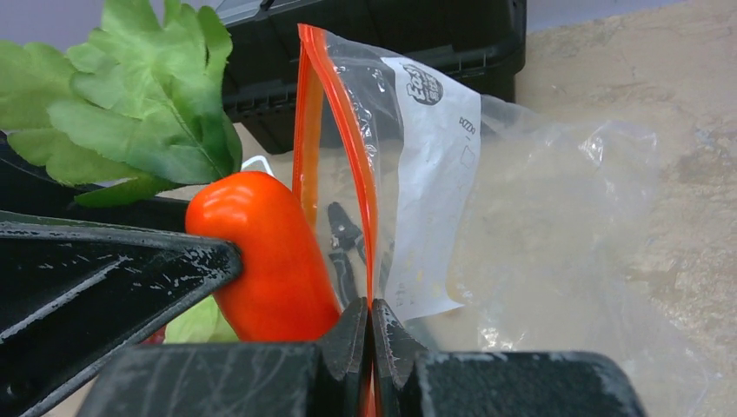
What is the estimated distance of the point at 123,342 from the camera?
11.6 cm

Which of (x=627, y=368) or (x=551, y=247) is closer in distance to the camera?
(x=627, y=368)

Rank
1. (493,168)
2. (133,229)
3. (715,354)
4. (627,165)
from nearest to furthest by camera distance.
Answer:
(133,229) < (715,354) < (627,165) < (493,168)

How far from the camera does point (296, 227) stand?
0.453 feet

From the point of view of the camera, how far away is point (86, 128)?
5.34 inches

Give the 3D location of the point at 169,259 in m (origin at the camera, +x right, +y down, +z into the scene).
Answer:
(-0.065, 0.015, 0.118)

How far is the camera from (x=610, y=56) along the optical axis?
0.487m

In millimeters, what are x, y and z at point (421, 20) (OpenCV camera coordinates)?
(46, -194, 378)

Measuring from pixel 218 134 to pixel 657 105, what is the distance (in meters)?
0.472

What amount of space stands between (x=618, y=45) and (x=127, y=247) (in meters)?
0.598

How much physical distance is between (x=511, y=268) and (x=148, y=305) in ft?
1.049

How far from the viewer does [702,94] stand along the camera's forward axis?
40.5 cm

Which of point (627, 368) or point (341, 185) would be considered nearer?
point (627, 368)

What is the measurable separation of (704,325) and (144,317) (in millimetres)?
367

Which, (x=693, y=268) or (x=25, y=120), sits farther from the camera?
(x=693, y=268)

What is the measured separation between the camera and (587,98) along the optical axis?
1.505ft

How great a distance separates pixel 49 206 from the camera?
0.148 meters

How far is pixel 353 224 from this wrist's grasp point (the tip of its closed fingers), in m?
0.314

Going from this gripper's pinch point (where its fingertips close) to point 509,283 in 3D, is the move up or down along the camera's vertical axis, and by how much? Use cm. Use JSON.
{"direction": "down", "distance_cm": 3.1}

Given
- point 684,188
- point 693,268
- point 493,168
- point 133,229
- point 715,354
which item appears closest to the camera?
point 133,229

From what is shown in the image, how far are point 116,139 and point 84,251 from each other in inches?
1.81

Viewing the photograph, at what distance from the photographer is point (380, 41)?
403 millimetres

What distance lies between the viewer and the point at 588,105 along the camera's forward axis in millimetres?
451

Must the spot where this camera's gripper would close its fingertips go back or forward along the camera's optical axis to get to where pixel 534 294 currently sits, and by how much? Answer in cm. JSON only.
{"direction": "forward", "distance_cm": 19.7}

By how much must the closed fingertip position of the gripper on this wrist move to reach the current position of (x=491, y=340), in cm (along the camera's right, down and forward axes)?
(10.5, 7.7, 18.6)

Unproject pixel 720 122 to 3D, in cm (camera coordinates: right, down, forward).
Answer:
(34.9, -9.2, 37.8)

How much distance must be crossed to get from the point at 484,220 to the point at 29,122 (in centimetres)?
36.7
